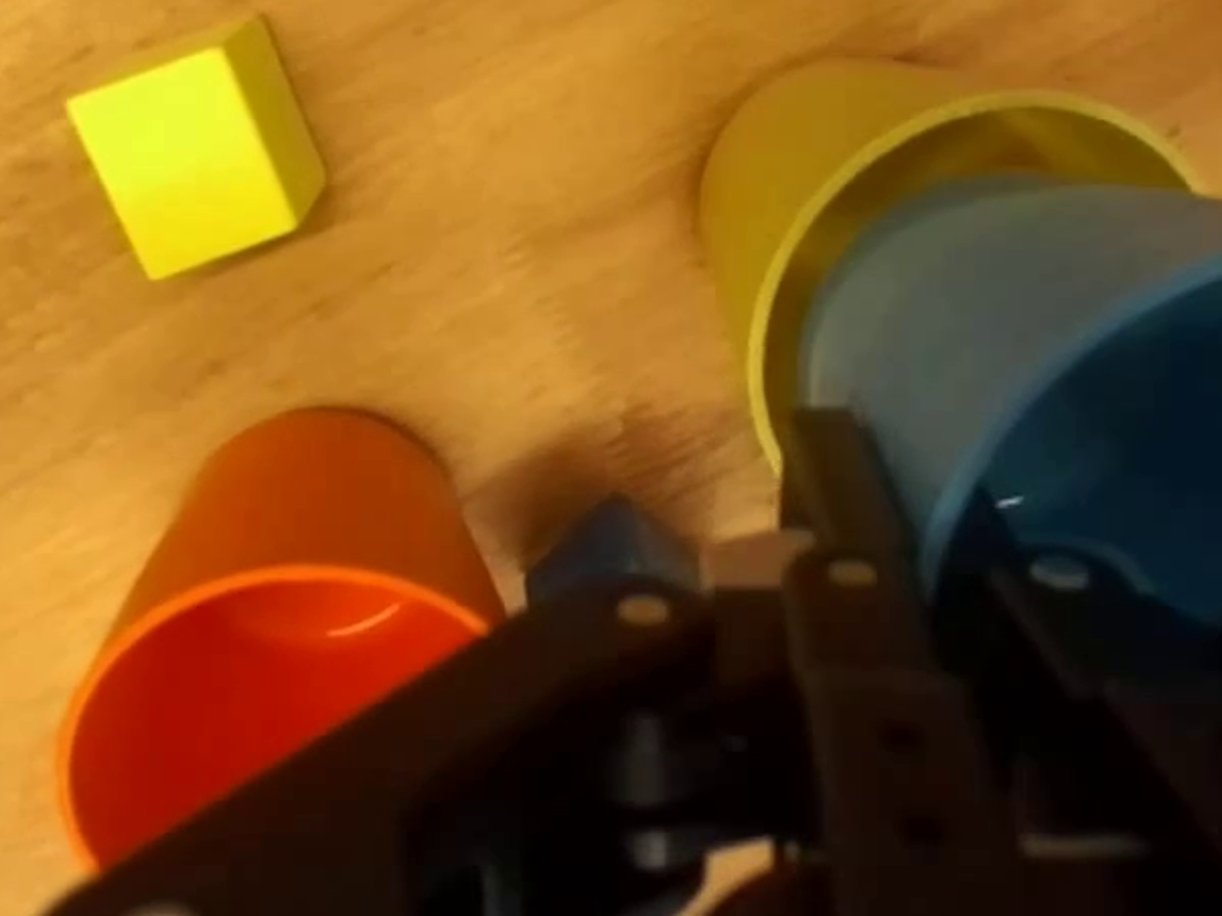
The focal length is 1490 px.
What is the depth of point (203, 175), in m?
0.252
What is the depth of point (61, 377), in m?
0.292
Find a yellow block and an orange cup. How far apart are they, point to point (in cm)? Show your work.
Yellow block: pixel (193, 130), depth ~ 25.0 cm
Orange cup: pixel (185, 702), depth ~ 27.6 cm
Difference across the image ~ 10.3 cm
Depth difference = 27.6 - 25.0 = 2.6 cm
Straight-line distance = sqrt(difference across the image**2 + depth difference**2) = sqrt(10.3**2 + 2.6**2) = 10.6 cm
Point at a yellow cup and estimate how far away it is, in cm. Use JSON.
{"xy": [852, 134], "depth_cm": 21.9}
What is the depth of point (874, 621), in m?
0.121
